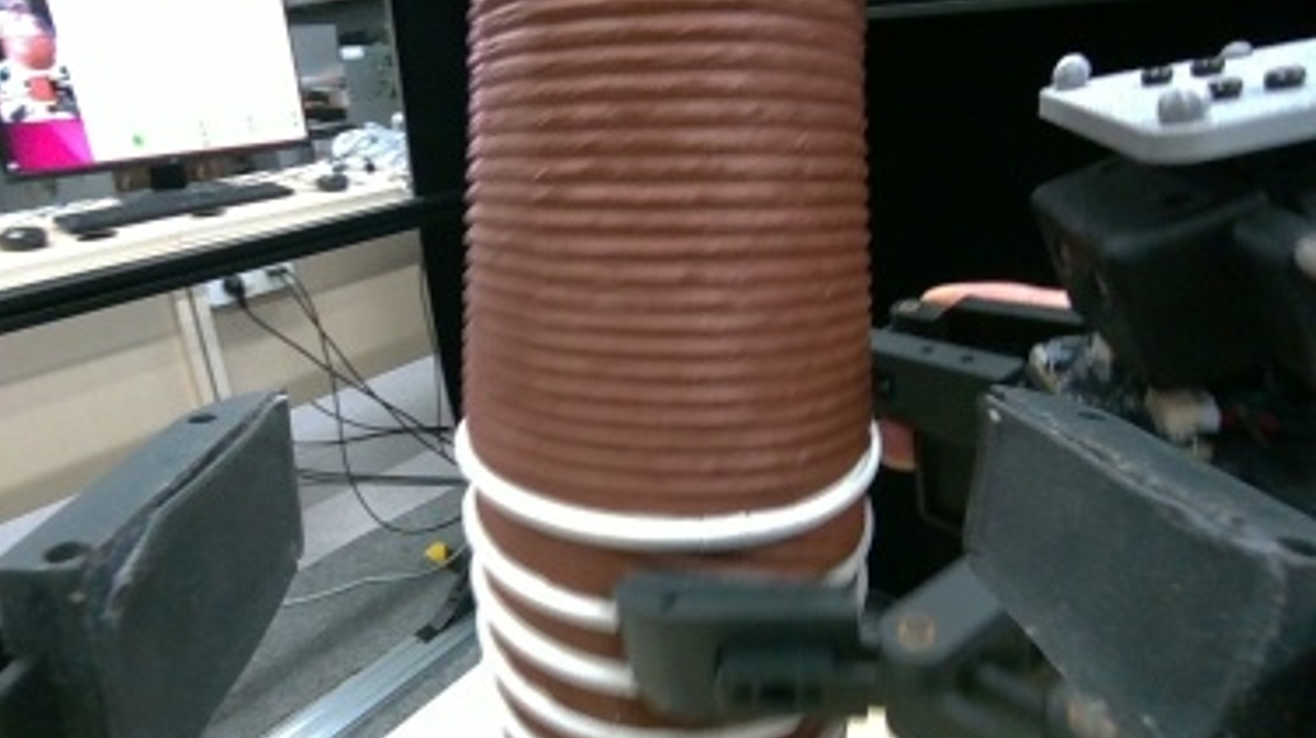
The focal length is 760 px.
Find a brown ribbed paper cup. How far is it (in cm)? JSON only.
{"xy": [670, 449], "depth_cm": 12.4}
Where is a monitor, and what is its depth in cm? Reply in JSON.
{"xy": [134, 75], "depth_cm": 151.9}
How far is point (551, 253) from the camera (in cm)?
12.2
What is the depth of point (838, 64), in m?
0.12
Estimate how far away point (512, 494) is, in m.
0.14
